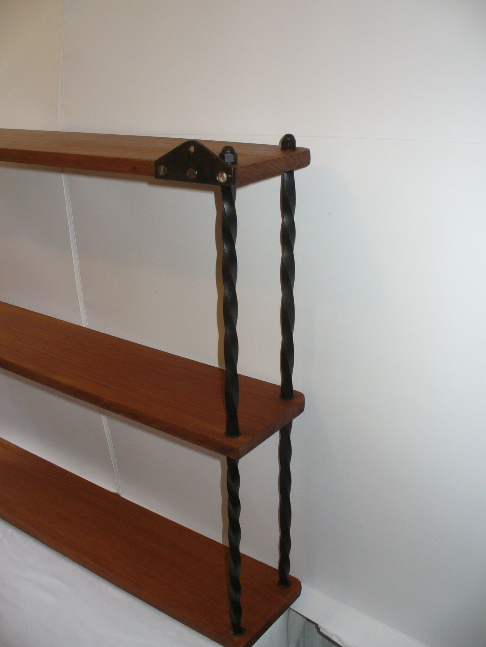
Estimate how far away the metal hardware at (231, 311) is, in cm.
79.5
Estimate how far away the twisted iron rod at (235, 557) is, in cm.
91.9
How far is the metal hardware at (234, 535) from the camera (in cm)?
91.9
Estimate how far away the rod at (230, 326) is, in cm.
79.5
